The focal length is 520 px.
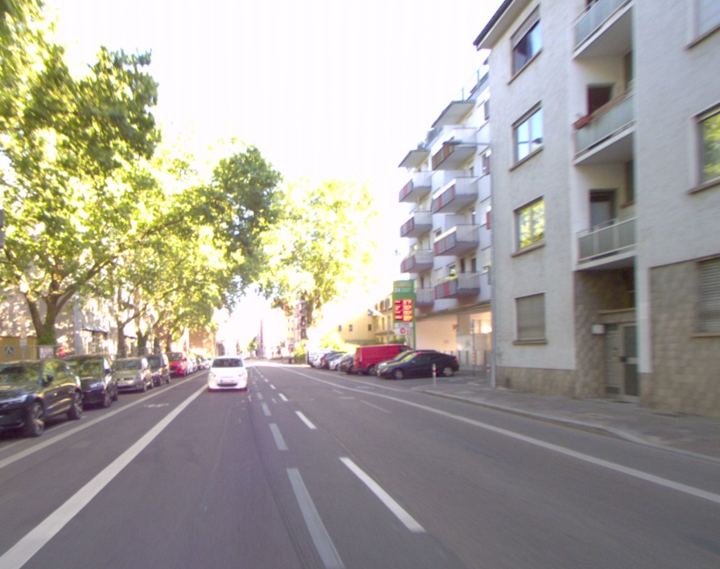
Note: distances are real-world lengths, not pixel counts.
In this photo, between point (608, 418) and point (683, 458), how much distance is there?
141 inches

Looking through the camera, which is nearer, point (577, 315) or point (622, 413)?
point (622, 413)

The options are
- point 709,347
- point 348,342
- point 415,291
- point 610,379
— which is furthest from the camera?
point 348,342

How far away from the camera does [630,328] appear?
595 inches

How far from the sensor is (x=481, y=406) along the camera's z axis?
615 inches

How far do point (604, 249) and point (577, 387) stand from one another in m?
3.64

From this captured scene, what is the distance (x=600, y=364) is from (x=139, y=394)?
673 inches

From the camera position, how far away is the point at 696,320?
12.3 m

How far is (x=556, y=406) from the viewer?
1504cm

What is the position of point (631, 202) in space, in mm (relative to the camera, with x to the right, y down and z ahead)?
(6728, -1974, 16315)

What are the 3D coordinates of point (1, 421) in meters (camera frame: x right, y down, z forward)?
(-6.80, 2.52, 8.42)

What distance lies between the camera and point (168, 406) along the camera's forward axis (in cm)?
1531

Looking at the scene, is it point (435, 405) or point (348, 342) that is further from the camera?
point (348, 342)

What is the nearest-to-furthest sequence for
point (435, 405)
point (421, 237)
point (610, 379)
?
1. point (610, 379)
2. point (435, 405)
3. point (421, 237)

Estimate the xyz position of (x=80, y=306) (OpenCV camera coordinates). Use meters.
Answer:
(-22.83, 1.53, 38.79)

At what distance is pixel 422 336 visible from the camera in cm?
4603

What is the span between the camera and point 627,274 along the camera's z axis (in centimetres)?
1595

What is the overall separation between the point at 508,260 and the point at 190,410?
11.8 meters

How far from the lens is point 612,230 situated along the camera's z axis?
16.7 metres

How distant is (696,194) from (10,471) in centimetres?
1367

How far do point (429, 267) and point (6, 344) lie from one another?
29.1 metres

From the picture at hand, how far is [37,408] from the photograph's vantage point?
30.9 feet

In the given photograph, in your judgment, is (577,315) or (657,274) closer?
(657,274)
